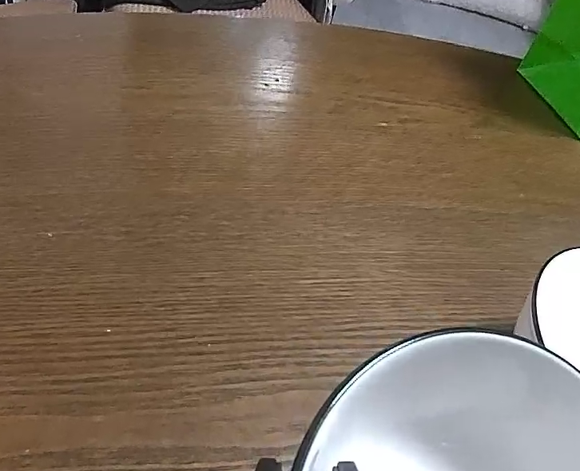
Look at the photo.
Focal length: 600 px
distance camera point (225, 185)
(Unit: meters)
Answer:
0.335 meters
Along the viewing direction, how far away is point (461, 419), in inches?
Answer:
6.7 inches
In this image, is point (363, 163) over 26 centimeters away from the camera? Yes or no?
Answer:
yes
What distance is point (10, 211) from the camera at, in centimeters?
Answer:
29.2 centimeters
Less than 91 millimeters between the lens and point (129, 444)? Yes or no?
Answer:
no
